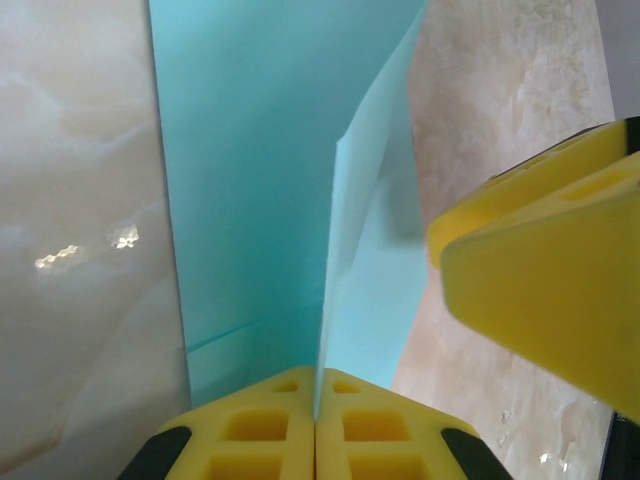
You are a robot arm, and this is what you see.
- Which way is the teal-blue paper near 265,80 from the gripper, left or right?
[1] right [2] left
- [2]
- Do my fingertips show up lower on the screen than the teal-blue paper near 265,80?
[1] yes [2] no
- [1]
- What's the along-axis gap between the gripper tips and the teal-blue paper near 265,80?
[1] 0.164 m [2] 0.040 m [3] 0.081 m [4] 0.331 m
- [2]
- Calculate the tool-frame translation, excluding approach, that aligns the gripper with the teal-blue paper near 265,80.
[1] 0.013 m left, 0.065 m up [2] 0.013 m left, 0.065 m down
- [1]
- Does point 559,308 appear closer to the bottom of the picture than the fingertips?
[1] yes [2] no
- [2]
